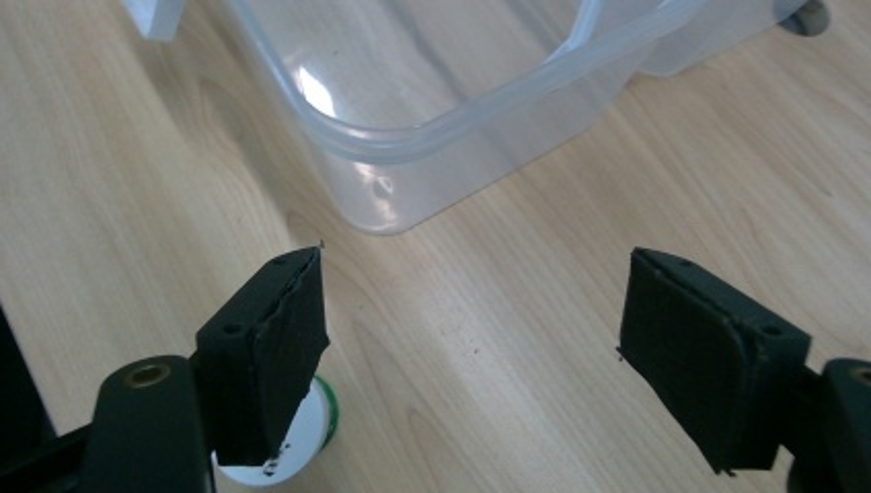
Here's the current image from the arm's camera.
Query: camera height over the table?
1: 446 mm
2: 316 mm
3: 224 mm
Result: 3: 224 mm
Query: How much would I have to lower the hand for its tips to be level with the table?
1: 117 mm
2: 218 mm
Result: 1: 117 mm
